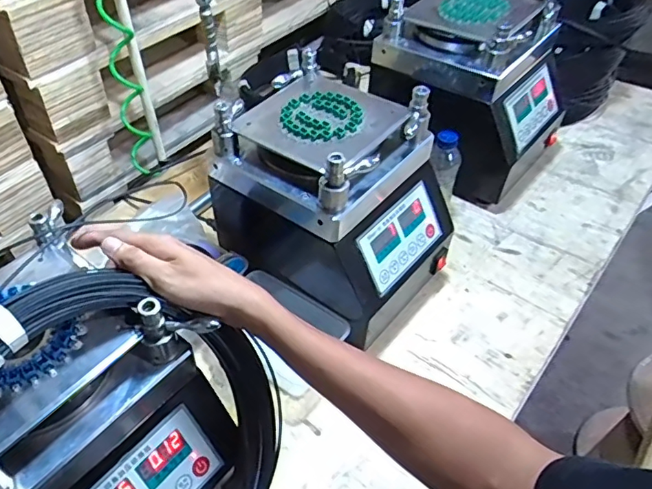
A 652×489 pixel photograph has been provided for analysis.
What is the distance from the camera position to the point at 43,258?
1.605 feet

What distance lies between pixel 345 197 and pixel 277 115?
0.155 m

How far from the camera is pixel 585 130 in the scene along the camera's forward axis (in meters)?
1.175

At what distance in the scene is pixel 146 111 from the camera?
969 mm

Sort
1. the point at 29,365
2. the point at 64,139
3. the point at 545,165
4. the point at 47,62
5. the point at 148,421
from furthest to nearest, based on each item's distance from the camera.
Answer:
the point at 545,165, the point at 64,139, the point at 47,62, the point at 148,421, the point at 29,365

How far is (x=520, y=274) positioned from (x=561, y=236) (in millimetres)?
125

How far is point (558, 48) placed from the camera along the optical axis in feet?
3.611

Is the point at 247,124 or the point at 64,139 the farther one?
the point at 64,139

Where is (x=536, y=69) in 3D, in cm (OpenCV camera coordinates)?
(35.2, -29.8, 96.6)

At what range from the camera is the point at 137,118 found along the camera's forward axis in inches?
40.23

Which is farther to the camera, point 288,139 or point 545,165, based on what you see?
point 545,165

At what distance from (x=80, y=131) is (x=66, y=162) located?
0.065 meters

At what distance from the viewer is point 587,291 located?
865 mm

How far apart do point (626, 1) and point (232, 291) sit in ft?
3.668

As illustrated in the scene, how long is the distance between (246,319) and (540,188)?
0.779m

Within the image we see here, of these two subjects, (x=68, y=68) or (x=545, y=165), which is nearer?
(x=68, y=68)

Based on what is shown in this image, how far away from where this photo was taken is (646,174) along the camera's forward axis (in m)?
1.071

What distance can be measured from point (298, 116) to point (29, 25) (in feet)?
1.601

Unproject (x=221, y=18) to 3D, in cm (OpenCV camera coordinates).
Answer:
(-23.3, -48.9, 112.7)

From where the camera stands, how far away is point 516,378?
0.745 m

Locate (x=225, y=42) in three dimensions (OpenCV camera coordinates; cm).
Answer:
(-23.2, -45.2, 116.5)

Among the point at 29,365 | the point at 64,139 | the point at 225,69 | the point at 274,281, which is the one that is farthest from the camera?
the point at 225,69

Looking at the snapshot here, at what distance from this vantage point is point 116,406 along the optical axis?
41.9 centimetres
